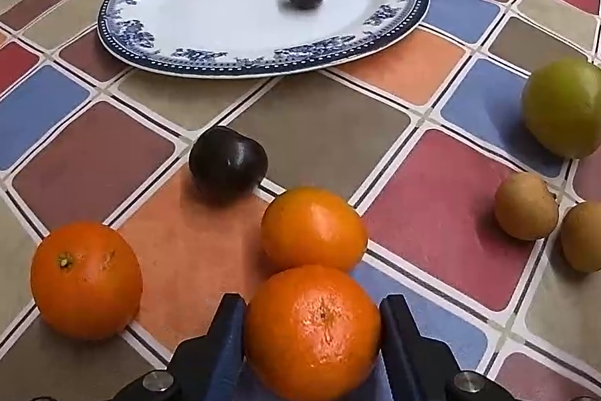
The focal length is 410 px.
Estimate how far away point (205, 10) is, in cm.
23.4
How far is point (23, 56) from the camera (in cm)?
22.3
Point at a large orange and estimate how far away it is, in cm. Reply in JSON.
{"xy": [311, 330], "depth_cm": 9.9}
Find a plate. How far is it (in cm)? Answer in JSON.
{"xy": [204, 6], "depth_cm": 23.7}
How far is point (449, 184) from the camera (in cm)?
16.6
